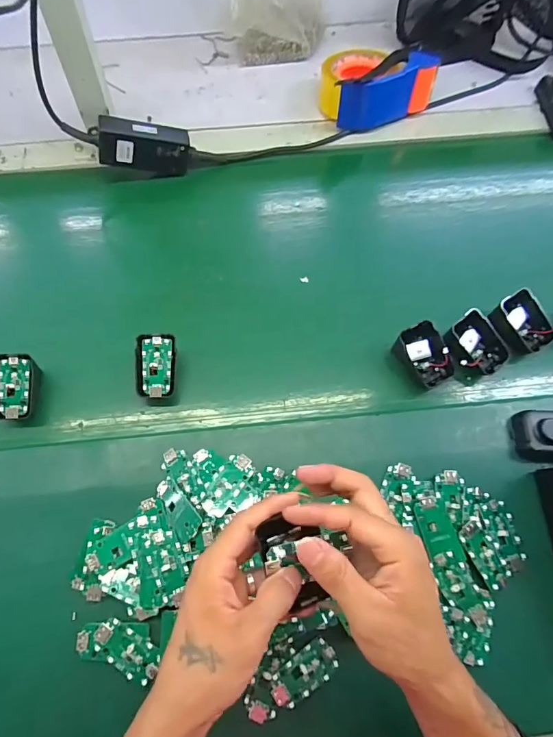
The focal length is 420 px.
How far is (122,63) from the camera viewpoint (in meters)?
0.685

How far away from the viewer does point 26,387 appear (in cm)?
42.4

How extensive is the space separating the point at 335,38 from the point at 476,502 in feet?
2.490

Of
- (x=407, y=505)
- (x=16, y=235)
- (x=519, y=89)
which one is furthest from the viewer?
(x=519, y=89)

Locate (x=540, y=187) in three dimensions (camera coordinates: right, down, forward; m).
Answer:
(0.358, -0.245, 0.620)

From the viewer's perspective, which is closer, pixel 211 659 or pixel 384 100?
pixel 211 659

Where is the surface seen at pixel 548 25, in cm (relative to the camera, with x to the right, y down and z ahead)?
(42.0, -53.3, 71.8)

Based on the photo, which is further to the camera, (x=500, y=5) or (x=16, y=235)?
(x=500, y=5)

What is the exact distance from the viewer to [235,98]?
0.657m

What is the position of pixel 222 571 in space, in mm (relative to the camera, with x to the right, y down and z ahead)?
(-36, 132, 261)

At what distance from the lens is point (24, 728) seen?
34.7 centimetres

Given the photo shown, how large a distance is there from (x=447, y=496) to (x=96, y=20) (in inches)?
34.64

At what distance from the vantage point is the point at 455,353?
0.476 meters

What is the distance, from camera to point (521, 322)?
51.5 cm

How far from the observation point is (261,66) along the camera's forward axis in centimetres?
69.2

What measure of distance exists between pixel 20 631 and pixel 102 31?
0.879m

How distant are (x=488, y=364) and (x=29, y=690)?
57.6cm

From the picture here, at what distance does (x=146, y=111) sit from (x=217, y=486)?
570 mm

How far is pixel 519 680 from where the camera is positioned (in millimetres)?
371

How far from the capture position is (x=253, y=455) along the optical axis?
0.427m

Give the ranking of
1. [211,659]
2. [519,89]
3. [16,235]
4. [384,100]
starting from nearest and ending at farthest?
[211,659] < [16,235] < [384,100] < [519,89]

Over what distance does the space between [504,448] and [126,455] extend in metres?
0.401
